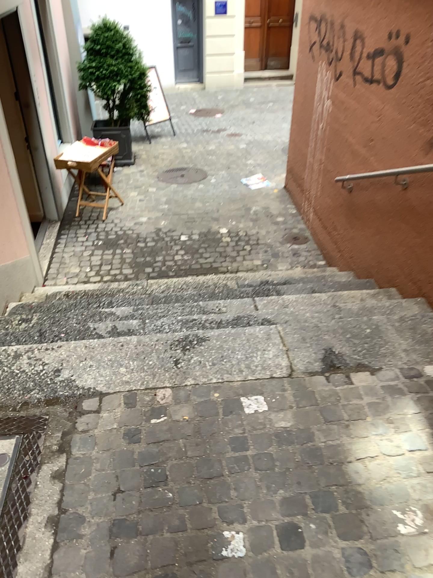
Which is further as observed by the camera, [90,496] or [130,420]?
[130,420]

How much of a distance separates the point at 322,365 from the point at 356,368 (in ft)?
0.52

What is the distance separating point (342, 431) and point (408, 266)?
1.63m

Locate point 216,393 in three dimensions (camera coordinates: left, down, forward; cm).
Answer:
(0, 50, 216)

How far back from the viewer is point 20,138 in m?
4.24

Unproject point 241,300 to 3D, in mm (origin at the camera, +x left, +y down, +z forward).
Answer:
(-178, 122, 3322)

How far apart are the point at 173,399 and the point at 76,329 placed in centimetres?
103

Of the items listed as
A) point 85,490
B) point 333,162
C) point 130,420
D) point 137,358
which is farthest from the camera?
point 333,162

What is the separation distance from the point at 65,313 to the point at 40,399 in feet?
3.99

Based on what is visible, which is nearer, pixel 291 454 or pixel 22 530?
pixel 22 530

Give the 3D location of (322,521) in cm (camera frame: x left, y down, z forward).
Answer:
(-36, 81, 162)

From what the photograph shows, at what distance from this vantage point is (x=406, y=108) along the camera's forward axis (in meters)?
3.08

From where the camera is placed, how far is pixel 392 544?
5.11 feet

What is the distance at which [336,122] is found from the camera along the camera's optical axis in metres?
4.29

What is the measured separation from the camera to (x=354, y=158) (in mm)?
3961

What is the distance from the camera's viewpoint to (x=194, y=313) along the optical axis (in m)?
2.99

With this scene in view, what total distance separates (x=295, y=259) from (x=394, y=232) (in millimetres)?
1538

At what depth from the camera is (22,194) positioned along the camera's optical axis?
4305 millimetres

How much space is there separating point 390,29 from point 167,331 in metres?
2.52

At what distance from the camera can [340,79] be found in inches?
161

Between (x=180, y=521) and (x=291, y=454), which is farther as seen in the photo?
(x=291, y=454)

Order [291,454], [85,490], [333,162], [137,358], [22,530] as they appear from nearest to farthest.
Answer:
[22,530]
[85,490]
[291,454]
[137,358]
[333,162]

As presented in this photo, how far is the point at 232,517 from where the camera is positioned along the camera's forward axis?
5.37ft
